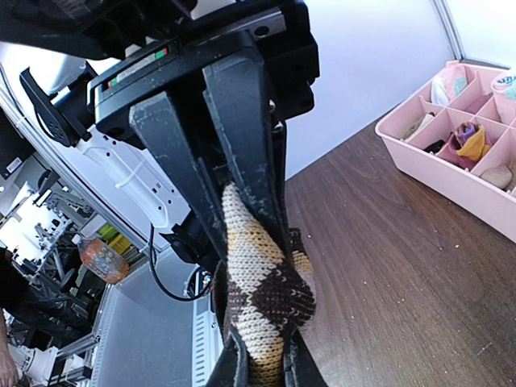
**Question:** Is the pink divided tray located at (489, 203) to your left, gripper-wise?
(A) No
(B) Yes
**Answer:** A

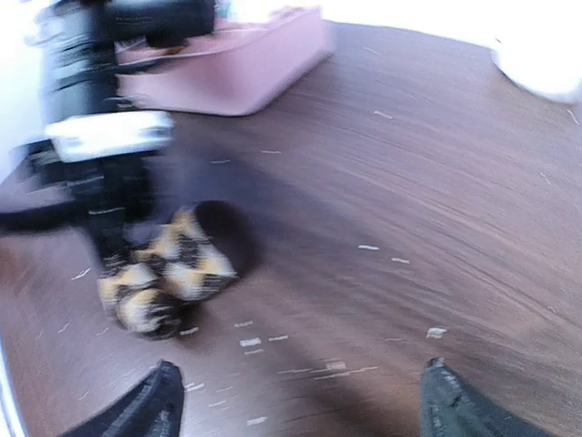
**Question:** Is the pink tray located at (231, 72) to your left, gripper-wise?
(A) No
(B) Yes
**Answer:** B

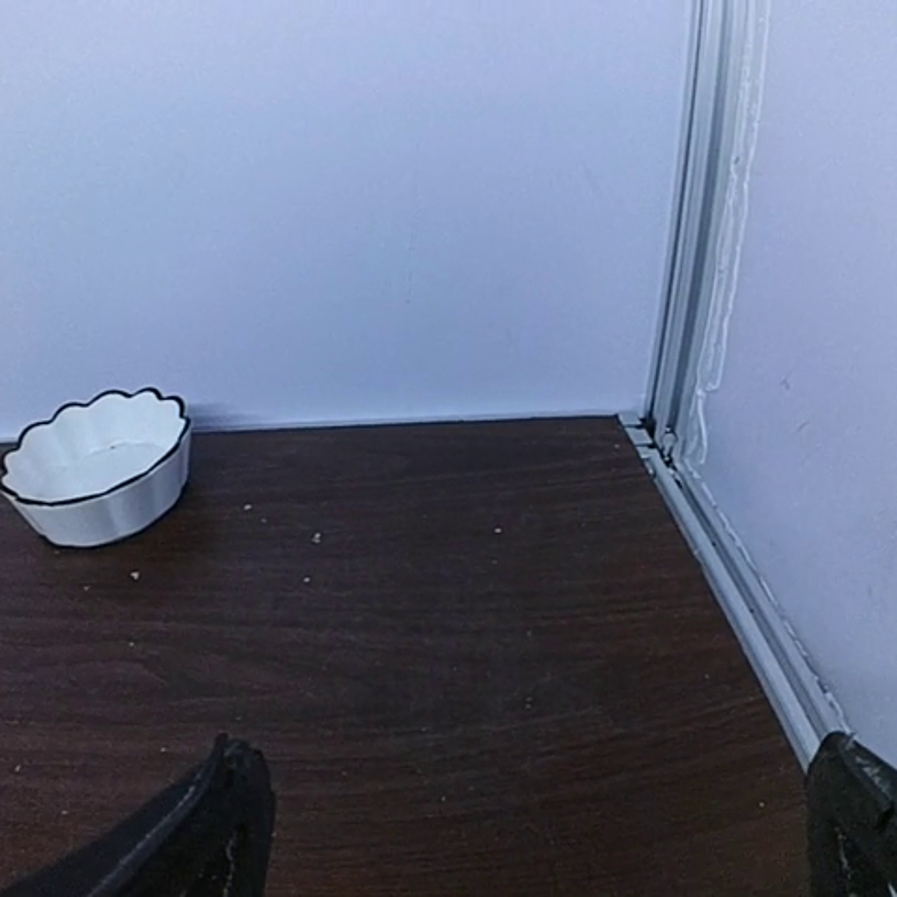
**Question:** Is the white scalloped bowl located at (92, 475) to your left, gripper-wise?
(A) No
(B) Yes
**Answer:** B

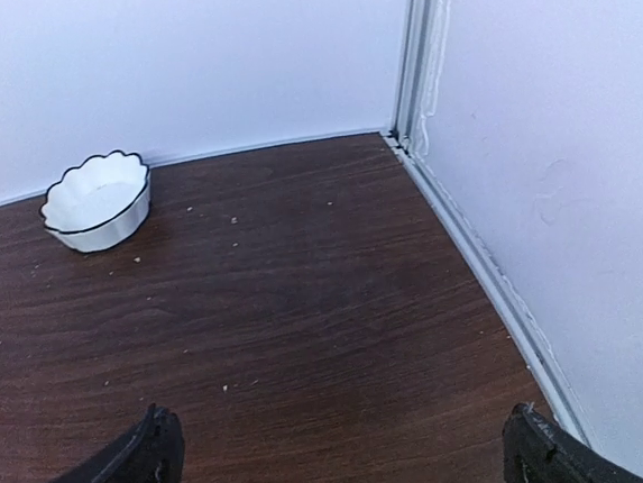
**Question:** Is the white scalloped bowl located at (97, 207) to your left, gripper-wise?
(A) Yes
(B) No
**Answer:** A

